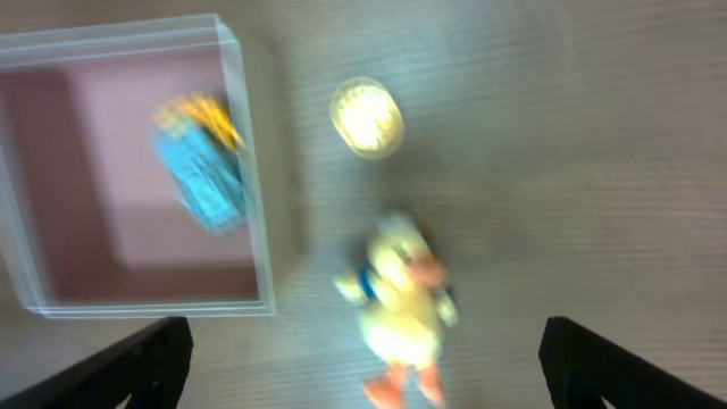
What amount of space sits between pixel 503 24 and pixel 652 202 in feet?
0.642

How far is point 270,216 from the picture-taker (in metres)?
0.269

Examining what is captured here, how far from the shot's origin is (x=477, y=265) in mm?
338

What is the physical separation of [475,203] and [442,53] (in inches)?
5.10

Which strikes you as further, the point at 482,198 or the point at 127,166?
the point at 127,166

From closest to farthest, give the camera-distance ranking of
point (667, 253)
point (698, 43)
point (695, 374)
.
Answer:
point (698, 43) → point (667, 253) → point (695, 374)

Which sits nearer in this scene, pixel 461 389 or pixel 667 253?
pixel 667 253

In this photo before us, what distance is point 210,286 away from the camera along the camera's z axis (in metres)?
0.320

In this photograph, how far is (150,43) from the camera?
11.47 inches

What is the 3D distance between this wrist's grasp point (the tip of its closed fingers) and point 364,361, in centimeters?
30.6

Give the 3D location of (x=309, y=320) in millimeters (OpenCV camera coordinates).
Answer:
(-51, 118, 369)

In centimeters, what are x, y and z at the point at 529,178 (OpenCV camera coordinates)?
(14.5, -2.1, 31.5)

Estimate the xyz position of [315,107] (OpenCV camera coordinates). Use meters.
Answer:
(-0.039, -0.083, 0.320)

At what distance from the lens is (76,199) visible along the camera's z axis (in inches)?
12.75

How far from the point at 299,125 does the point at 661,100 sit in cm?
29.6

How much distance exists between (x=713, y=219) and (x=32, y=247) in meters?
0.552

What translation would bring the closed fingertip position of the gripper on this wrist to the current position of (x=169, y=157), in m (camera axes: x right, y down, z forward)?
(-0.141, -0.069, 0.178)

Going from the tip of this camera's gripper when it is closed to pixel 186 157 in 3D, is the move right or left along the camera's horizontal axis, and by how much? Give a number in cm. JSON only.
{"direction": "left", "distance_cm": 12.7}

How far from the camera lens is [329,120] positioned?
321mm

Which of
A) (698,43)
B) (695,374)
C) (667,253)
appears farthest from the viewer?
(695,374)

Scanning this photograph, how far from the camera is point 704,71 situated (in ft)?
0.929

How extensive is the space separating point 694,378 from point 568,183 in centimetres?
22.8

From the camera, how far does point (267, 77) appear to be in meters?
0.284

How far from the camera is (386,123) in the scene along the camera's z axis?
0.294 m

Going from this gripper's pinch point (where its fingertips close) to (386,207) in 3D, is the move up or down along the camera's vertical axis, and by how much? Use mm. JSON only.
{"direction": "up", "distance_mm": 31}

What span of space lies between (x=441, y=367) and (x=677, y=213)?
0.822 ft
